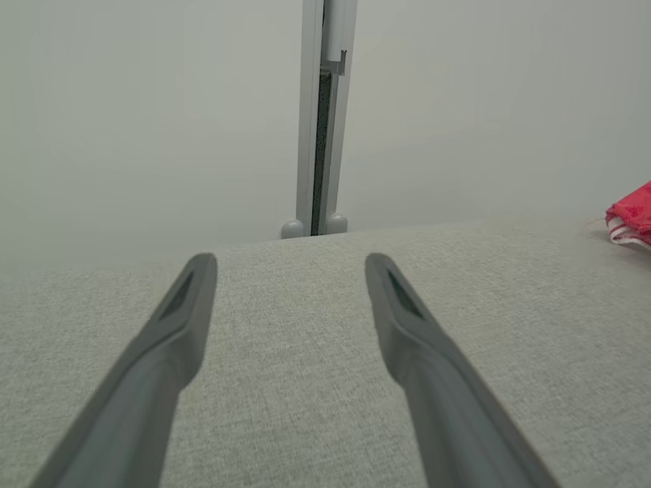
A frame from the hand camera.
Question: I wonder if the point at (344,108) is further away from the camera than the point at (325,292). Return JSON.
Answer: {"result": true}

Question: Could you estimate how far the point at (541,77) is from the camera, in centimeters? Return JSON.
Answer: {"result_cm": 69.9}

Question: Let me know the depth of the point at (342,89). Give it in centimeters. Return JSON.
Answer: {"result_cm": 59.9}

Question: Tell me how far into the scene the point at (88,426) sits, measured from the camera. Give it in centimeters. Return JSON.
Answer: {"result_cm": 5.8}

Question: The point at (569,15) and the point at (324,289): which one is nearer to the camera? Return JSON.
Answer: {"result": "point at (324,289)"}

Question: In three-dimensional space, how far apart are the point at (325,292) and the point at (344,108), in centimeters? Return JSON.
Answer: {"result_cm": 42.9}

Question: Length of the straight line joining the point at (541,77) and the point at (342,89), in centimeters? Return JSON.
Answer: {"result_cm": 37.0}

